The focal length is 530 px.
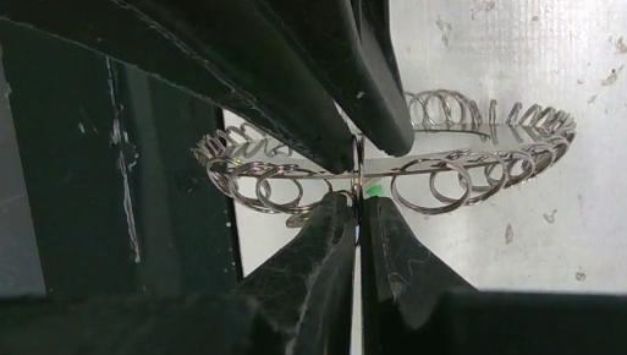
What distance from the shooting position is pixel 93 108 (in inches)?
12.92

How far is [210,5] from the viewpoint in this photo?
93 mm

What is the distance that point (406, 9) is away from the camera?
0.881 feet

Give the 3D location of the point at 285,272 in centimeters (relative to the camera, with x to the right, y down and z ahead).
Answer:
(-0.4, 1.5, 8.9)

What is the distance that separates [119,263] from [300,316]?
12.28 inches

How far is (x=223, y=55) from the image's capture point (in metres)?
0.10

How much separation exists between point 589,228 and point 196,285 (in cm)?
23.3

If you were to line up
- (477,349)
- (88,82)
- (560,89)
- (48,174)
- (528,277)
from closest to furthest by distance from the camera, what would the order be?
1. (477,349)
2. (560,89)
3. (528,277)
4. (88,82)
5. (48,174)

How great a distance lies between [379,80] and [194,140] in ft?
0.72

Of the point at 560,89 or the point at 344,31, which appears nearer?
the point at 344,31

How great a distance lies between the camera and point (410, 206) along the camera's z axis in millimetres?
287

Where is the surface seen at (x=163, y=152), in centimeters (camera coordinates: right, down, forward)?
(-8.8, -1.5, 32.4)

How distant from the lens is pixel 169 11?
0.09m

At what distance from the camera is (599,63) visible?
25.0 cm

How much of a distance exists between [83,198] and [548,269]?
0.917 feet

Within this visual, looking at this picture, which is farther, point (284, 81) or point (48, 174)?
point (48, 174)

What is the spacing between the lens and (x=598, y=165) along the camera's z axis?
0.26m

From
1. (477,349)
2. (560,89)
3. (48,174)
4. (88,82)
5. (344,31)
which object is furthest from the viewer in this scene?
(48,174)

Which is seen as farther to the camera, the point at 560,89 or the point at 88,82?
the point at 88,82

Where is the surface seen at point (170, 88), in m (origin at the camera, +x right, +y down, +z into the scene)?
(-0.082, -0.052, 0.313)

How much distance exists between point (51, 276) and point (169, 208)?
9.9cm

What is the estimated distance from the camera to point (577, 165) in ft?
0.87

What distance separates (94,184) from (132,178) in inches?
1.03
